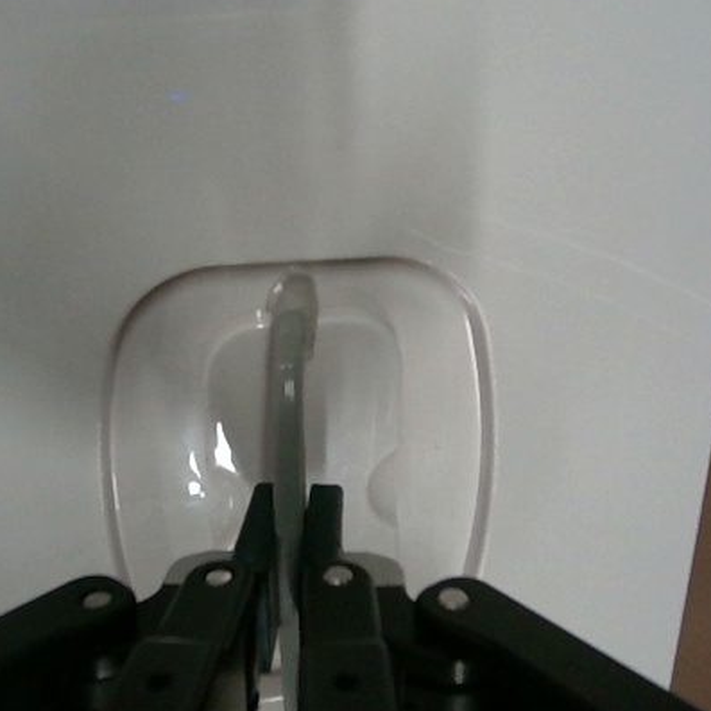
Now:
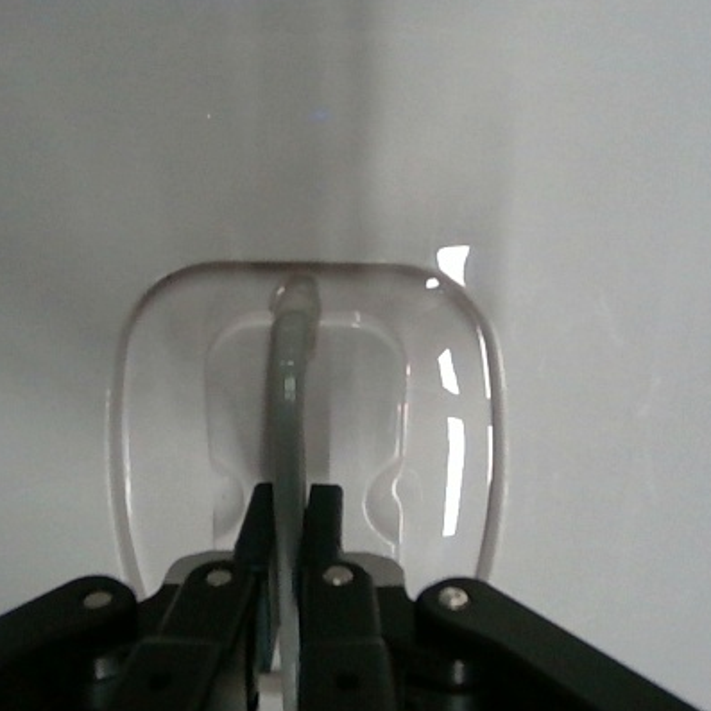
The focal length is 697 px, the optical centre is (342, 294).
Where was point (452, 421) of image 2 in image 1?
hidden
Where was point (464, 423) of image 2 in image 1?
hidden
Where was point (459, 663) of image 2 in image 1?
on the gripper
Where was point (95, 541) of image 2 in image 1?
out of view
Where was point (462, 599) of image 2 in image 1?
on the gripper
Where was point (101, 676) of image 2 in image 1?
on the gripper
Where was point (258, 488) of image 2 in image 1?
on the gripper
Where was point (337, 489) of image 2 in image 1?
on the gripper
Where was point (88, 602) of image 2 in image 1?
on the gripper
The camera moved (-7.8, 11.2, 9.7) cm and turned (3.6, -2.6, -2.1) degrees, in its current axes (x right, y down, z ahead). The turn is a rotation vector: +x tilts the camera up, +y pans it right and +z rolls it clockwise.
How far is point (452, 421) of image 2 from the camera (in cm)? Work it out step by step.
Same point in image 1: hidden, so can't triangulate
Depth ≈ 20.9 cm
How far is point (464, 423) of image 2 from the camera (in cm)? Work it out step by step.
Same point in image 1: hidden, so can't triangulate
Depth ≈ 20.9 cm
